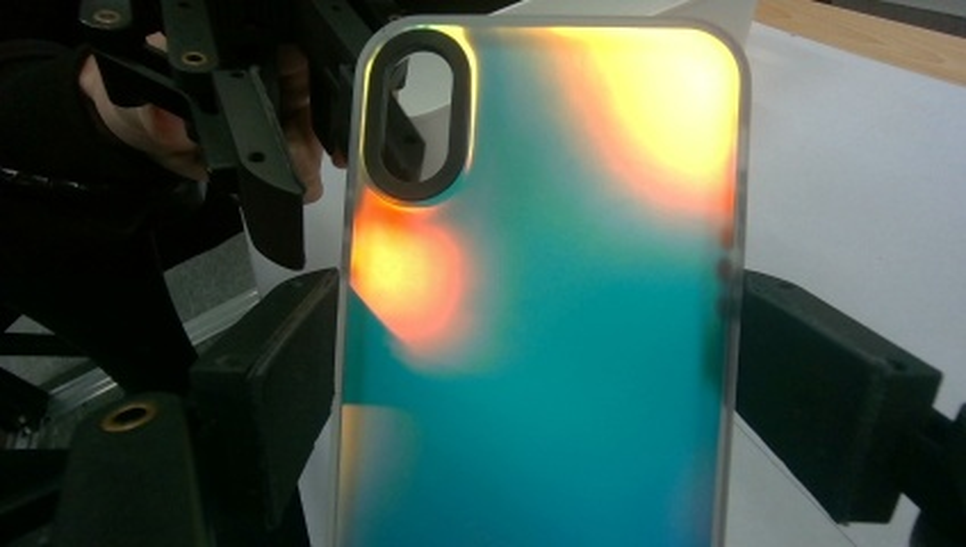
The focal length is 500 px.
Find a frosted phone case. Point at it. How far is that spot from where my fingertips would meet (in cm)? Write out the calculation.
Where the fingertips would meet: at (521, 302), depth ≈ 11.2 cm
Frosted phone case: at (541, 276), depth ≈ 8.0 cm
Forward = object depth - fingertip depth = 8.0 - 11.2 = -3.2 cm
Right of the fingertips ≈ 0.1 cm
Down from the fingertips ≈ -0.6 cm
Straight-line distance = √(forward² + right² + down²) = √((-3.2)² + 0.1² + (-0.6)²) = 3.3 cm
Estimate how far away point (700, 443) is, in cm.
7.9
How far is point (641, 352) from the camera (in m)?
0.08
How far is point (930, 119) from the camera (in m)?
0.33
